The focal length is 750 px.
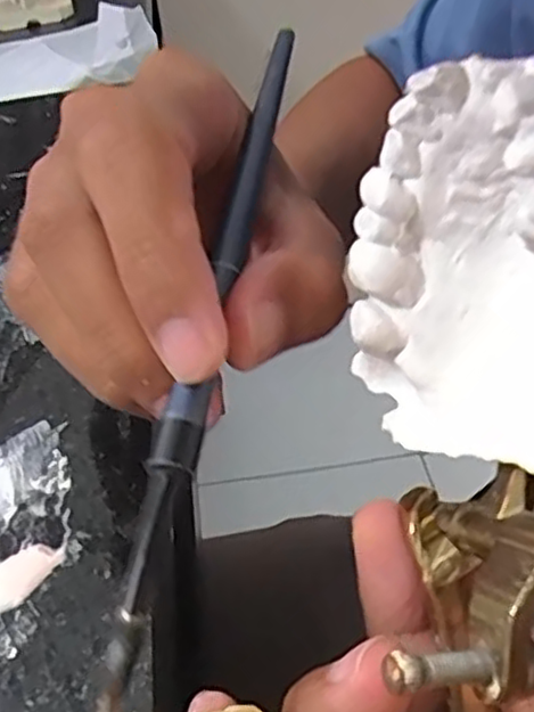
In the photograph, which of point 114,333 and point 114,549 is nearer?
point 114,333

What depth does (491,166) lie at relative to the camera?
0.121 meters

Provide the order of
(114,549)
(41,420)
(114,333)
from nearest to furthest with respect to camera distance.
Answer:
(114,333)
(114,549)
(41,420)

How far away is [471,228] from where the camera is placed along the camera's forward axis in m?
0.131

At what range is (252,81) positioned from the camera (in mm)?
1034

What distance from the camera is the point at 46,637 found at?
15.9 centimetres

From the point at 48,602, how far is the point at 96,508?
26 millimetres

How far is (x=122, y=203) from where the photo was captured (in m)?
0.133

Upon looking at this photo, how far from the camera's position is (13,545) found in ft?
0.581

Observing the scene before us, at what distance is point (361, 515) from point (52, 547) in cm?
7.4

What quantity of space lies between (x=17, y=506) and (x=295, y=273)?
94 millimetres

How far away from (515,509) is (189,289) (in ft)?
0.224

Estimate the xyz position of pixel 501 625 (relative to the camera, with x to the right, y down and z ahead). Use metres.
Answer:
(0.036, 0.042, 0.118)

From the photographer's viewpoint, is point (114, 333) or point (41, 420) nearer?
point (114, 333)

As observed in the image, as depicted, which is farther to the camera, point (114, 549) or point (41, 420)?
point (41, 420)

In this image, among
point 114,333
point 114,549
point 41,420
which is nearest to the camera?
point 114,333

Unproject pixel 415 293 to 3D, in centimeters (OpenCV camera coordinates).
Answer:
(2.7, -1.1, 13.7)

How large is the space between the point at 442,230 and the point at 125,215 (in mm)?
56

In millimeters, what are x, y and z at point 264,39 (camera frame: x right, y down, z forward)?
(-4, -444, 1043)

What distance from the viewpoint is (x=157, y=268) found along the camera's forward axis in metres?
0.131

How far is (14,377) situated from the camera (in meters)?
0.223

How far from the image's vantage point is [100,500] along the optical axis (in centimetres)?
18.5

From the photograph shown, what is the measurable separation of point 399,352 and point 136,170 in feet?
0.194
